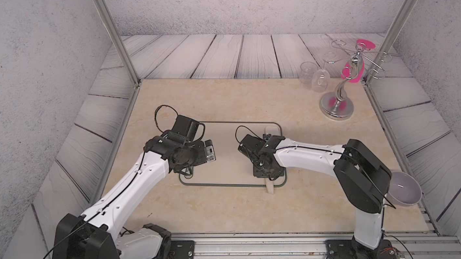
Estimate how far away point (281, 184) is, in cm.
88.4
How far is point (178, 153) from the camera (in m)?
0.582
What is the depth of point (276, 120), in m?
1.081
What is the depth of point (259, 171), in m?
0.817
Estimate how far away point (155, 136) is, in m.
0.596
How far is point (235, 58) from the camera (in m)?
1.180
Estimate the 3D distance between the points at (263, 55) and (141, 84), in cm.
62.4
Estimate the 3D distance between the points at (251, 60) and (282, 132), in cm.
38.2
